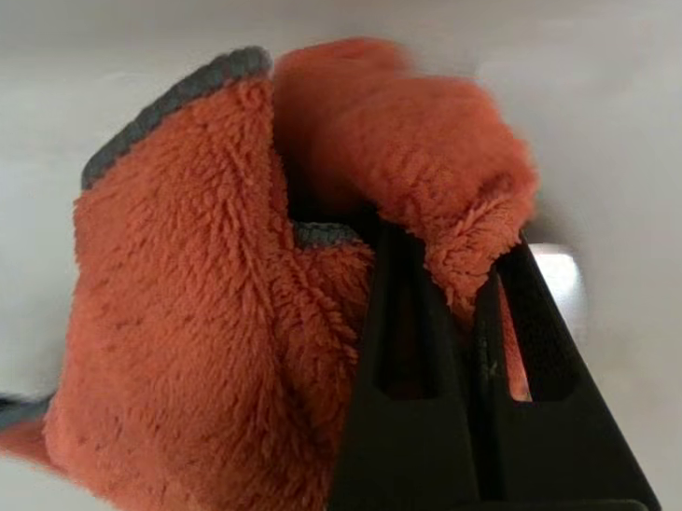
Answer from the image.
viewer distance to the spot at x=39, y=271 = 191 millimetres.
the spot at x=679, y=154 depth (from camera) = 162 millimetres.
the spot at x=679, y=154 → the spot at x=159, y=67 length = 154 millimetres.
camera-to-spot at x=675, y=86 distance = 162 millimetres.
the spot at x=681, y=259 depth value = 163 millimetres.
